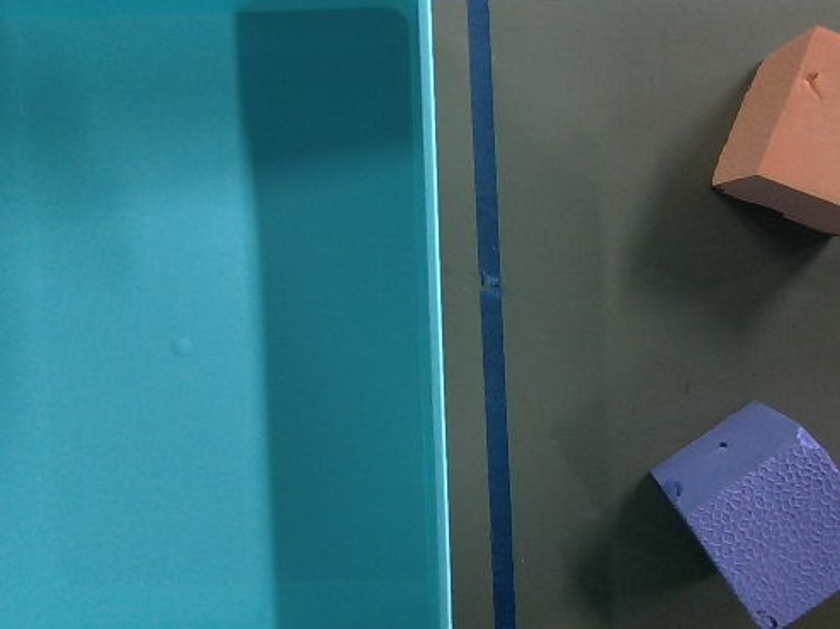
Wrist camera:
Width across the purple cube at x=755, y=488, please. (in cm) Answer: 6.0 cm
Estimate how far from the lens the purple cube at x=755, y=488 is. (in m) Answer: 0.309 m
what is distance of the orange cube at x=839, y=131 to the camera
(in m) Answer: 0.301 m
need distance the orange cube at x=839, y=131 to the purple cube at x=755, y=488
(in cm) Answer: 14.1 cm
